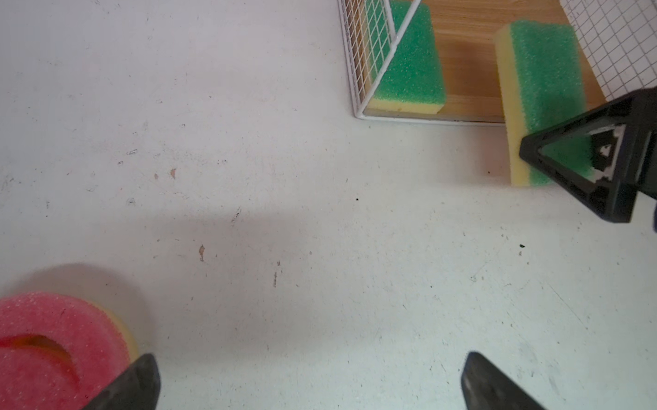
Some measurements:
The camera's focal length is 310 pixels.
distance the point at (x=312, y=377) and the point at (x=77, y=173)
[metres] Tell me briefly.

The distance of the point at (x=312, y=377) from the point at (x=77, y=173) is about 0.216 m.

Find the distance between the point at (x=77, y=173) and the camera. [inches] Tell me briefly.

In camera coordinates, the point at (x=77, y=173) has a depth of 8.5 in.

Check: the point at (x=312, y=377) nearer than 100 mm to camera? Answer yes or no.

no

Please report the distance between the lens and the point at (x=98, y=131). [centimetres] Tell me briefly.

The estimated depth of the point at (x=98, y=131) from the camera is 22.8 cm.

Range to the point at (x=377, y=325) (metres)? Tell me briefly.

In this image, the depth of the point at (x=377, y=325) is roughly 0.231 m.

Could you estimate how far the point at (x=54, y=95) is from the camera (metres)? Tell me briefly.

The point at (x=54, y=95) sits 0.229 m from the camera.

